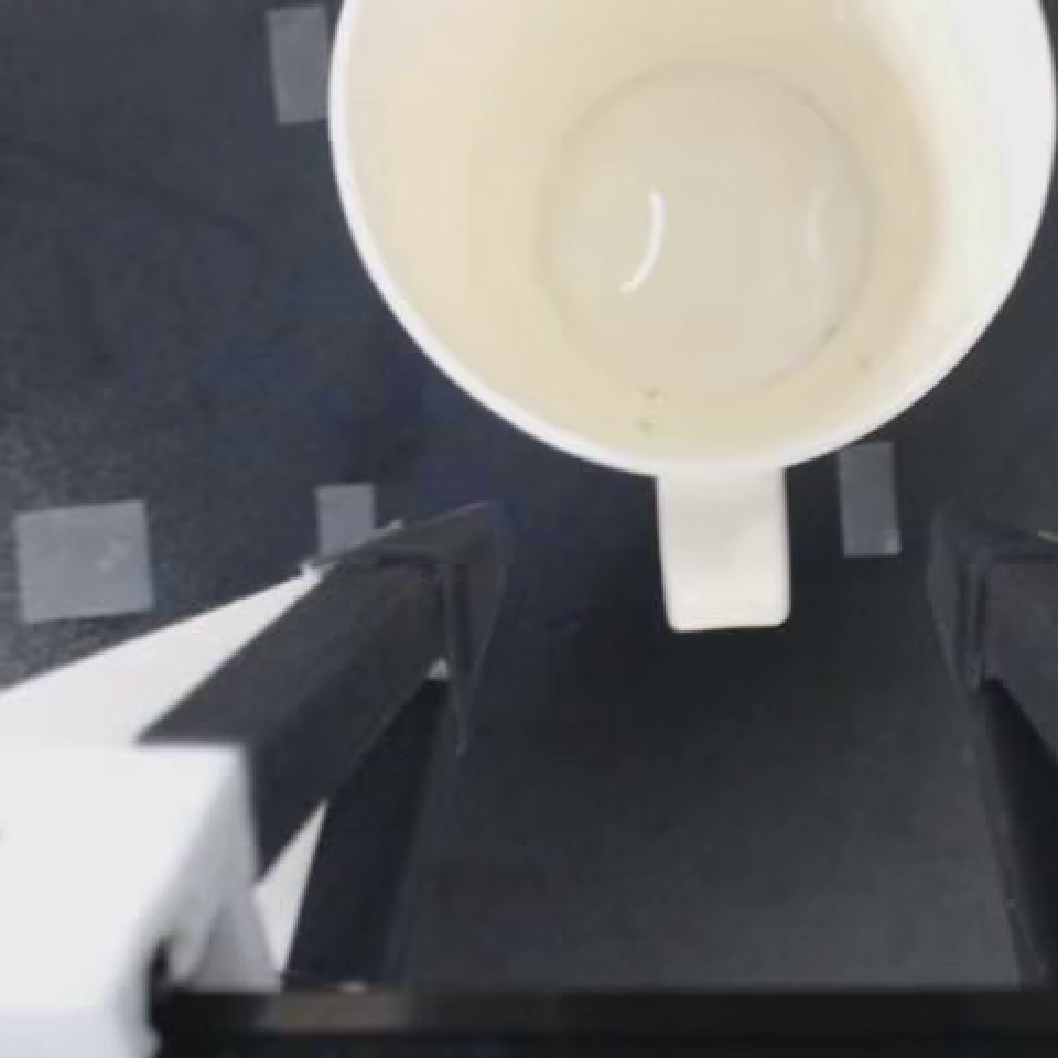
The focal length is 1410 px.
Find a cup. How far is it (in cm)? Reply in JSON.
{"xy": [695, 236], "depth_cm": 23.8}
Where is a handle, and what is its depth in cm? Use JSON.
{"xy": [726, 552], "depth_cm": 16.9}
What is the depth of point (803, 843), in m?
0.24
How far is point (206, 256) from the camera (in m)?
0.24
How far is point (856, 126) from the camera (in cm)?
23.0
